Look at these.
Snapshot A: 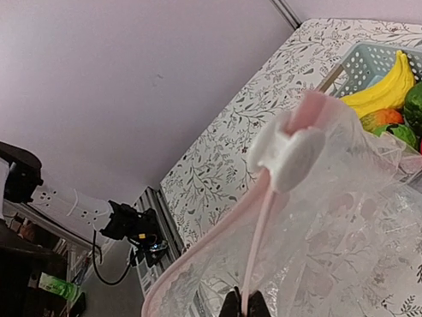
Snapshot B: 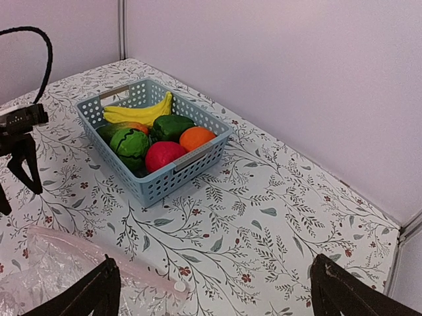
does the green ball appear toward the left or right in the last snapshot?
left
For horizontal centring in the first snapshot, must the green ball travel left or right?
left
